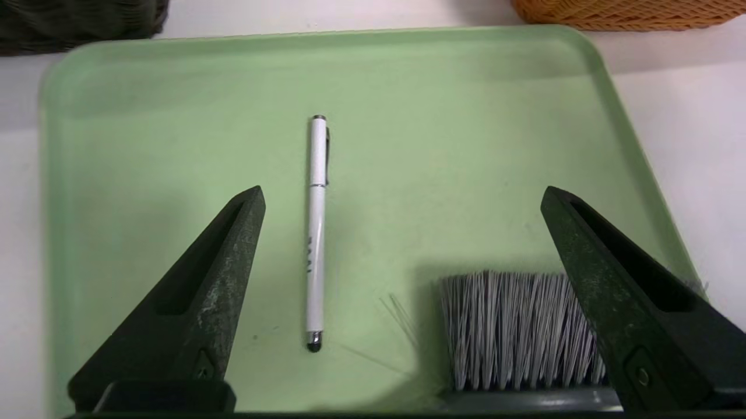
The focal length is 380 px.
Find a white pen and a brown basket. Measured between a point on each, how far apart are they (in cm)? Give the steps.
White pen: pixel (319, 131), depth: about 23.5 cm
Brown basket: pixel (589, 18), depth: about 30.7 cm
Offset in the image plane: about 23.9 cm
Depth offset = 30.7 - 23.5 = 7.2 cm
Distance = sqrt(offset in the image plane^2 + depth offset^2) = sqrt(23.9^2 + 7.2^2) = 25.0 cm
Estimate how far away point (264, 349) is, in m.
0.200
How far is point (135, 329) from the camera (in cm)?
6.9
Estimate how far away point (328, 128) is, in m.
0.243
